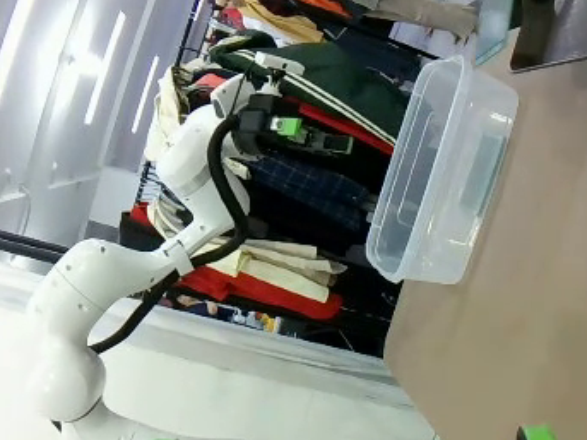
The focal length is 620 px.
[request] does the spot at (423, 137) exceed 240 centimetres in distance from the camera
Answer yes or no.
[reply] No.
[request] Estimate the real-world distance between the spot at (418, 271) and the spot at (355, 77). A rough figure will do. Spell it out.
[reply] One hundred seventeen centimetres.
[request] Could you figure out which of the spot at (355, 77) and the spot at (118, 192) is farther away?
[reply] The spot at (118, 192).
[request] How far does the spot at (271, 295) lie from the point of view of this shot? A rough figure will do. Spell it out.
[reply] Two hundred nine centimetres.
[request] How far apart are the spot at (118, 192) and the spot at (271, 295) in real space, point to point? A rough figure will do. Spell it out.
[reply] Three hundred eighteen centimetres.
